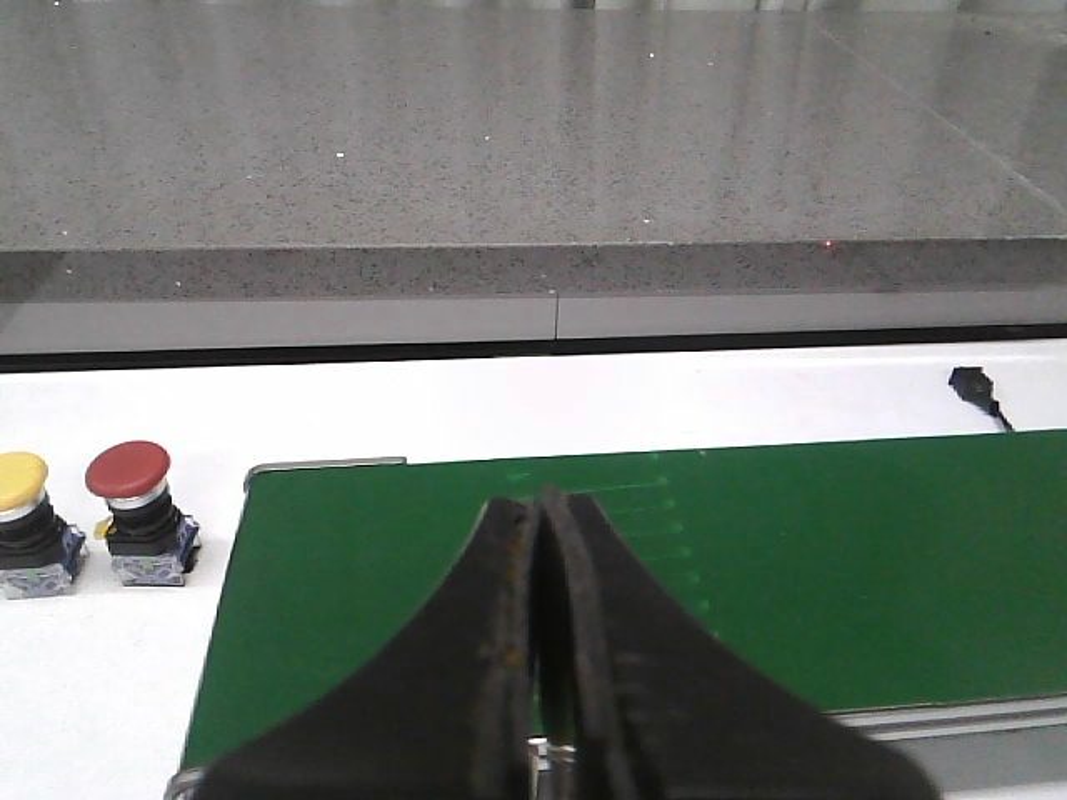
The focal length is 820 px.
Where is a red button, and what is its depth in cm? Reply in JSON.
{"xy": [130, 467], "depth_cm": 40.3}
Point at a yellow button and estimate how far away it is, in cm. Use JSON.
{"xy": [24, 470], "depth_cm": 40.0}
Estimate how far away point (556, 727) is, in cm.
10.1
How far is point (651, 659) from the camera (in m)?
0.072
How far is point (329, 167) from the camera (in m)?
0.634
